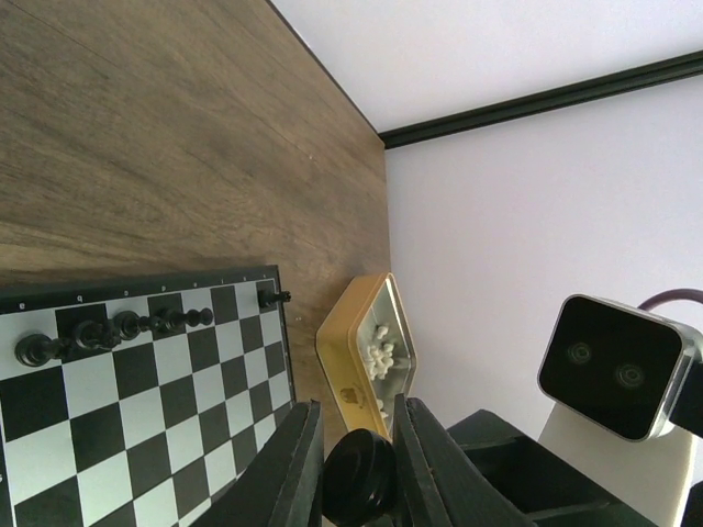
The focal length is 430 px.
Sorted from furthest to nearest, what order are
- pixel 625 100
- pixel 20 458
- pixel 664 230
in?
pixel 625 100
pixel 664 230
pixel 20 458

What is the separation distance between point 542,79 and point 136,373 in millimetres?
800

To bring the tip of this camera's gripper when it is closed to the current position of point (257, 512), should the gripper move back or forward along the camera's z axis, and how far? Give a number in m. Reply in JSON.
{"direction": "back", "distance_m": 0.043}

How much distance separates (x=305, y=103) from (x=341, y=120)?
0.120 metres

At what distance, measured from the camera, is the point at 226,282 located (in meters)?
0.380

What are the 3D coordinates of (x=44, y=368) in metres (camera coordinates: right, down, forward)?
(-0.172, 0.056, 0.234)

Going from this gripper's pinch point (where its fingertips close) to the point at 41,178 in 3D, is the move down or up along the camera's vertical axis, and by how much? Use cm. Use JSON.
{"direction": "up", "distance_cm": 8.9}

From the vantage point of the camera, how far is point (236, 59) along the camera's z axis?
46.3 centimetres

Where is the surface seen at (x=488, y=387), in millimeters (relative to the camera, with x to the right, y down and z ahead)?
(239, 216, 775)

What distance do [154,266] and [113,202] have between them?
55mm

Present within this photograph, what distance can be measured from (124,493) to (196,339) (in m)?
0.112

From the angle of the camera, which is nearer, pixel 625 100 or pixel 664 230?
pixel 664 230

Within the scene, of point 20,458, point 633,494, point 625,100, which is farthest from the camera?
point 625,100

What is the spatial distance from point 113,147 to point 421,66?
56.5 centimetres

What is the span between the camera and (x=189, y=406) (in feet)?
1.060

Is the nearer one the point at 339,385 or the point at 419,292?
the point at 339,385

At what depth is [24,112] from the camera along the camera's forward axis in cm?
25.8

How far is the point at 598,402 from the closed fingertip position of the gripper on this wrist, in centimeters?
10.4

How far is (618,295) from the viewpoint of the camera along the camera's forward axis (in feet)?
2.358

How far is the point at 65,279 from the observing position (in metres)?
0.267

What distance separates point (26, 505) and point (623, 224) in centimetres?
83.8

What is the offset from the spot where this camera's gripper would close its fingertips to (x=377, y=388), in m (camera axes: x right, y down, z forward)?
(0.032, 0.153, 0.573)

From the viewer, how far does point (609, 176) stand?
75.9cm

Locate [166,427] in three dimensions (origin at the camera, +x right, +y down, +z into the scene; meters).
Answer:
(-0.134, 0.114, 0.302)

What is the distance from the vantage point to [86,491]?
0.247 meters

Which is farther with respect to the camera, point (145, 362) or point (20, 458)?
point (145, 362)

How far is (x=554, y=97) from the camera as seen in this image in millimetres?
803
